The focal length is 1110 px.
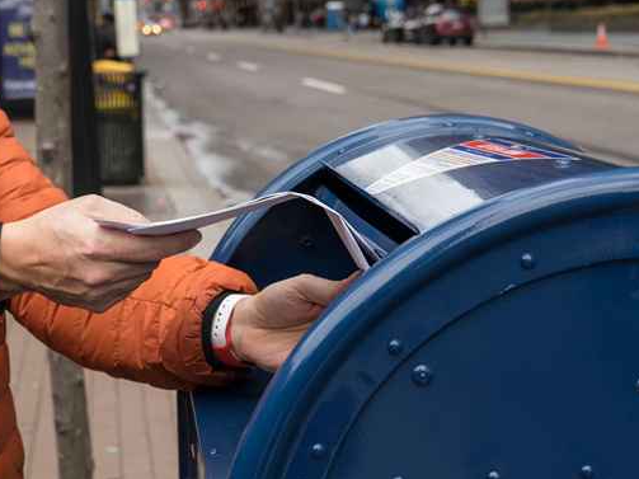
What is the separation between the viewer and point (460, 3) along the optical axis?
2782 inches

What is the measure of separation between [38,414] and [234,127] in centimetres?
1301

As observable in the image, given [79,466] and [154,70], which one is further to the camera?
[154,70]

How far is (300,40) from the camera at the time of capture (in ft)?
200

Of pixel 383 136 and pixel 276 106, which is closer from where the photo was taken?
pixel 383 136

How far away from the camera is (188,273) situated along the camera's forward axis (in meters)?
2.08

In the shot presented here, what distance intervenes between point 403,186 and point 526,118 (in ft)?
49.6

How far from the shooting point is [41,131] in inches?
131

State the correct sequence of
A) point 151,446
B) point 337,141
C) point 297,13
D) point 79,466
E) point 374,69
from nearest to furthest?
point 337,141
point 79,466
point 151,446
point 374,69
point 297,13

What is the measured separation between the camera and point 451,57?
34.2 metres

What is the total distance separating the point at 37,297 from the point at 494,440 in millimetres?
944

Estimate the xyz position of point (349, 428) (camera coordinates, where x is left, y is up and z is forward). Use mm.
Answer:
(-40, -252, 1479)

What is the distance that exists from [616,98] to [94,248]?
18.4 meters

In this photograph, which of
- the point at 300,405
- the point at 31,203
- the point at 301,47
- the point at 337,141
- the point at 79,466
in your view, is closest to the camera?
the point at 300,405

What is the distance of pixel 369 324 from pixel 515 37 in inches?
1842

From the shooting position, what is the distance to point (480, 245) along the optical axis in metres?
1.44

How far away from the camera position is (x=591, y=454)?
1530 millimetres

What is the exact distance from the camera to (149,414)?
537 cm

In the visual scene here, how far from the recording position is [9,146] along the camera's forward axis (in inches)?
81.4

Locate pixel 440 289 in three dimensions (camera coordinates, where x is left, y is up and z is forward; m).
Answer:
(-0.16, -0.06, 1.45)

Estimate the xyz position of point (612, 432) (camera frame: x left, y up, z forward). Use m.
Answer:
(-0.40, -0.26, 1.53)

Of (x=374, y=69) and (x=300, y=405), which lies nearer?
(x=300, y=405)

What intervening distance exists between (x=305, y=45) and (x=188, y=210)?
4144cm
